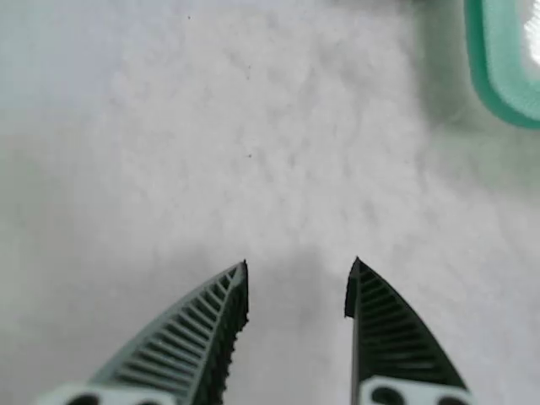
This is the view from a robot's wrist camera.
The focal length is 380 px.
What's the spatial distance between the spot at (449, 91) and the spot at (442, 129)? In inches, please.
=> Looks like 0.6 in.
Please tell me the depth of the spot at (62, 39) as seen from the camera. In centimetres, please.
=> Maybe 15.5 cm.
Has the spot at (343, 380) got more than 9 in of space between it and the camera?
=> no
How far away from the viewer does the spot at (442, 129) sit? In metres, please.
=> About 0.142 m.
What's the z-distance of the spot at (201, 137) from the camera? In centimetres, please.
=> About 14.7 cm.
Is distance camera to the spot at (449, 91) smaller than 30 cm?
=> yes
